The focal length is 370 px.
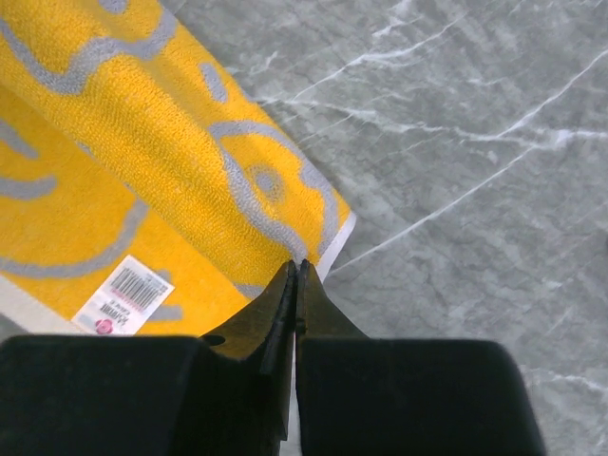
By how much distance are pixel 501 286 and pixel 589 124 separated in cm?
12.9

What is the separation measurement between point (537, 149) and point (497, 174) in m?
0.035

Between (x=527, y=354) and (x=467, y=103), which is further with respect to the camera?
(x=527, y=354)

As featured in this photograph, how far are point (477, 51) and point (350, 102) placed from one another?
91mm

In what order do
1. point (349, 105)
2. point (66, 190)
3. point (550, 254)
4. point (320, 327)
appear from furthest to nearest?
point (550, 254), point (349, 105), point (66, 190), point (320, 327)

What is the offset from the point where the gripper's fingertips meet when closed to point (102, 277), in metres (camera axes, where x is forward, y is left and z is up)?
(0.049, 0.106, -0.009)

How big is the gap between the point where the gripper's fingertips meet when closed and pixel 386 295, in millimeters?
110

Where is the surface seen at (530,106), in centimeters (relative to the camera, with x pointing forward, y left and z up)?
(24.8, -14.7, 8.0)

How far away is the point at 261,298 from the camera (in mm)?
104

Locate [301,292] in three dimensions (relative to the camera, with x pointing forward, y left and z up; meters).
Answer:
(0.110, 0.003, -0.019)

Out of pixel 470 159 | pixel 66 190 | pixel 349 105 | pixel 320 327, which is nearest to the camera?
pixel 320 327

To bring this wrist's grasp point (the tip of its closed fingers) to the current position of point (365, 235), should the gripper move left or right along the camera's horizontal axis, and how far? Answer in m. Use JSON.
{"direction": "right", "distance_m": 0.039}

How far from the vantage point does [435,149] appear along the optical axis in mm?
237

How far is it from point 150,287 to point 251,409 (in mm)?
166

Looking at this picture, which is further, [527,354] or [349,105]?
[527,354]

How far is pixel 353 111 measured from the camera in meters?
0.224

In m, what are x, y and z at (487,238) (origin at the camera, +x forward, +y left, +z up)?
(0.252, -0.120, -0.009)

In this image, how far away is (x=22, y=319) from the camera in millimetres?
194

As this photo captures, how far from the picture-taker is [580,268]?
0.891 feet

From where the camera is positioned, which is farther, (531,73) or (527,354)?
(527,354)

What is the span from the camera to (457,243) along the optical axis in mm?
248

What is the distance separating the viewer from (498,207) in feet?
0.824

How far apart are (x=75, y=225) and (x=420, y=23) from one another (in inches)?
8.98

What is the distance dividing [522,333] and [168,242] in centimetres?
24.8

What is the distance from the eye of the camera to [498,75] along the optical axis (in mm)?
241

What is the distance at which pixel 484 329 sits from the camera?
26.0 centimetres

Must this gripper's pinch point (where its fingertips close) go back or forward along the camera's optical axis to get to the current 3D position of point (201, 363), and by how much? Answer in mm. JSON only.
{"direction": "back", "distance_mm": 114}
